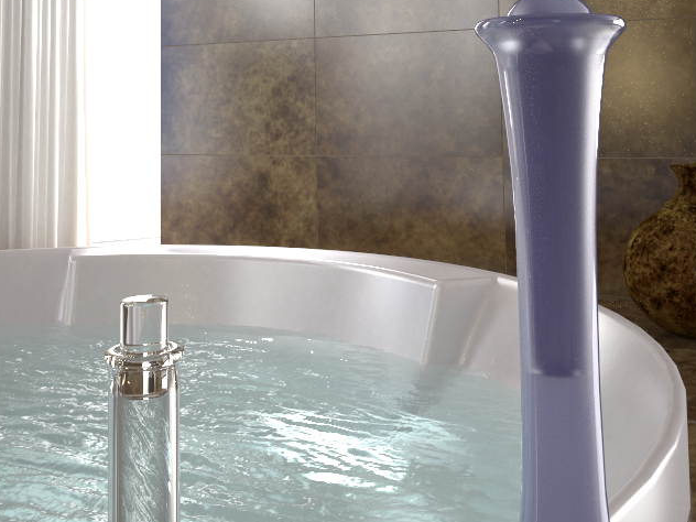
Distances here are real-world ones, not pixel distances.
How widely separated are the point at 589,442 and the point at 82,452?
1.02 metres

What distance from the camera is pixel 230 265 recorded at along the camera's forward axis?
1.97 metres

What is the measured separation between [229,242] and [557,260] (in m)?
2.78

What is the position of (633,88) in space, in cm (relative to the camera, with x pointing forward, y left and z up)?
(242, -74, 44)

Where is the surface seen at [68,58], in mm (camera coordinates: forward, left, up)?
(3210, 955, 681)

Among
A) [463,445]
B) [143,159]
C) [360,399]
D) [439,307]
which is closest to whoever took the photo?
[463,445]

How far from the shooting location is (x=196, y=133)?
3076 mm

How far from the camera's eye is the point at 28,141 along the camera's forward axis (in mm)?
3344

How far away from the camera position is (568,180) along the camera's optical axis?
0.33m

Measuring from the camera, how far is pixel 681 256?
4.86 ft

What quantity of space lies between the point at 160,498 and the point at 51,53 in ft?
10.3

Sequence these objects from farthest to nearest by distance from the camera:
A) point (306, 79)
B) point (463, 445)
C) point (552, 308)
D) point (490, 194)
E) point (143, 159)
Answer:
point (143, 159) → point (306, 79) → point (490, 194) → point (463, 445) → point (552, 308)

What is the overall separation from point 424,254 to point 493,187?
286mm

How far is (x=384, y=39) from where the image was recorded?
272cm

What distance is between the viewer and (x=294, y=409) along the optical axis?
4.69 ft

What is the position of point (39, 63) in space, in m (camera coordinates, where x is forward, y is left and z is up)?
(3.30, 1.08, 0.68)

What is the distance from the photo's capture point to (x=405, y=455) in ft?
4.04

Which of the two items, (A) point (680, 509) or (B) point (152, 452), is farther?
(A) point (680, 509)

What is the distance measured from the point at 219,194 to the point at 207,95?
318mm

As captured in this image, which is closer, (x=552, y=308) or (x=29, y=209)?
(x=552, y=308)

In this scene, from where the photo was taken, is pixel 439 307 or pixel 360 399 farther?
pixel 439 307

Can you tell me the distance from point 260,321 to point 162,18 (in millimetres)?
1524

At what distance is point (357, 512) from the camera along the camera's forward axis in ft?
3.49
